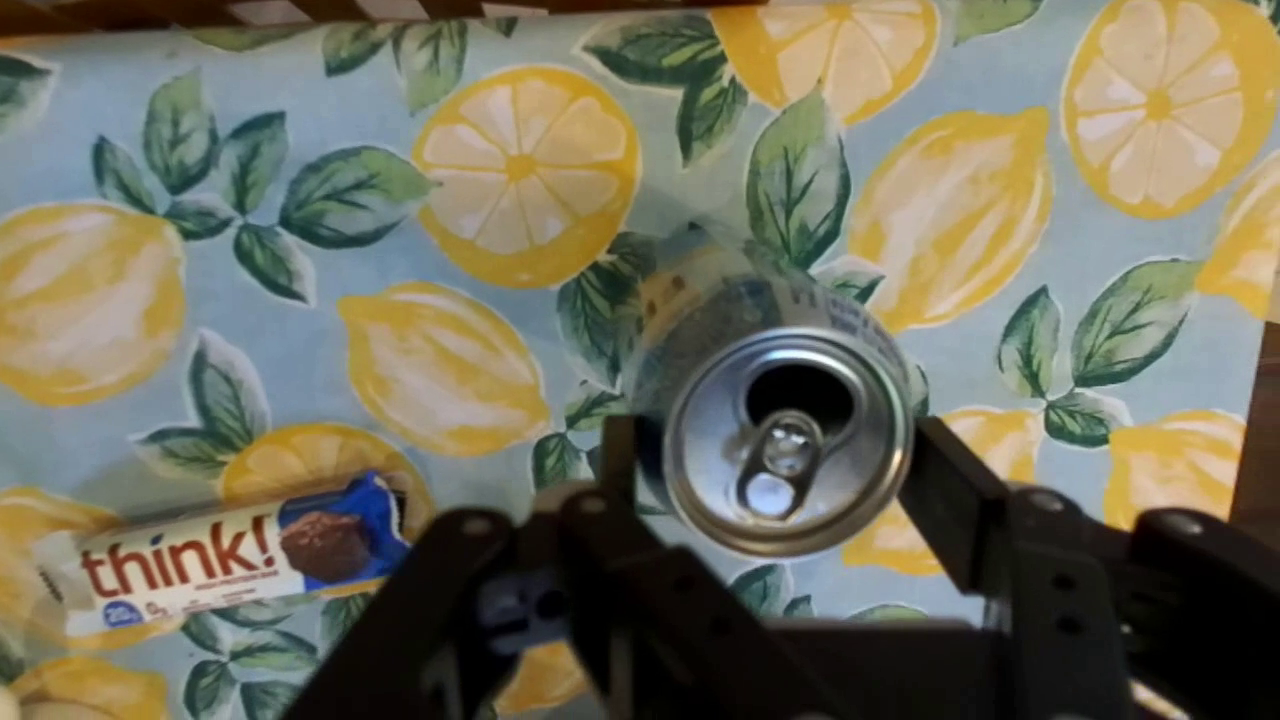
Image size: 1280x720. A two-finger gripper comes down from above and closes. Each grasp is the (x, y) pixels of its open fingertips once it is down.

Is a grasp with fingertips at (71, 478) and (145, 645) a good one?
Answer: No

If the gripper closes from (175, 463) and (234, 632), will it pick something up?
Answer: Yes

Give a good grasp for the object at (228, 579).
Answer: [[214, 479], [264, 608]]

